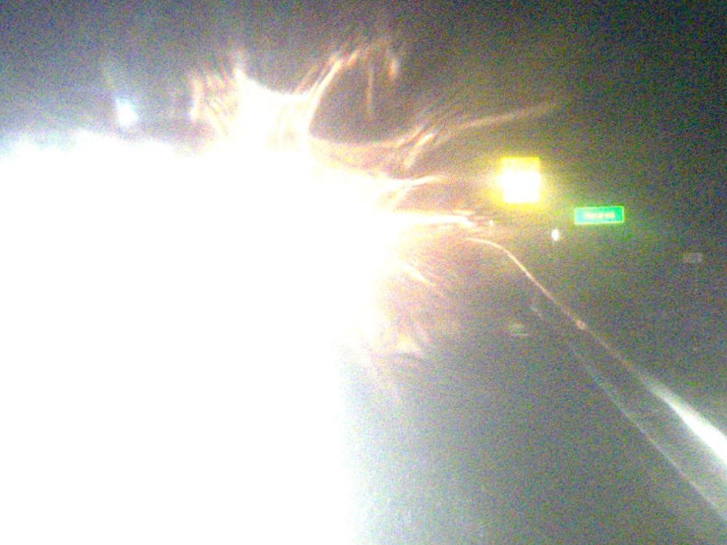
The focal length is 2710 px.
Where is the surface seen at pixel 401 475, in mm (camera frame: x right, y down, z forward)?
(219, 1186, 15928)

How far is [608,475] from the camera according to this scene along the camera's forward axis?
15941 mm

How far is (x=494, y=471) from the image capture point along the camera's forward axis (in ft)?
52.8

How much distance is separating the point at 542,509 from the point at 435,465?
8.72 feet

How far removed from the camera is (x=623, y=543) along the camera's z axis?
12437 mm

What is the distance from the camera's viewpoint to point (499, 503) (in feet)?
46.7

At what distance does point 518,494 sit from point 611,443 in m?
3.78

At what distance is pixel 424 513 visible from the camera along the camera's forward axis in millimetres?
13975

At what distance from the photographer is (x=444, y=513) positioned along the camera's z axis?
14.0 meters

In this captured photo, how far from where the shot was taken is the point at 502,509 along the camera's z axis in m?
14.0

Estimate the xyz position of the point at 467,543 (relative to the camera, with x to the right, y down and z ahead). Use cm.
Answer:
(48, 125, 1260)

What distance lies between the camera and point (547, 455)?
1750 centimetres

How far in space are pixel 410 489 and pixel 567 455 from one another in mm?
2167

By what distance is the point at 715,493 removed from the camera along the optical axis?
49.2 ft

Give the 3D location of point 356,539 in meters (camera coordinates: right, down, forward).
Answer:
(-0.03, 1.25, 12.83)
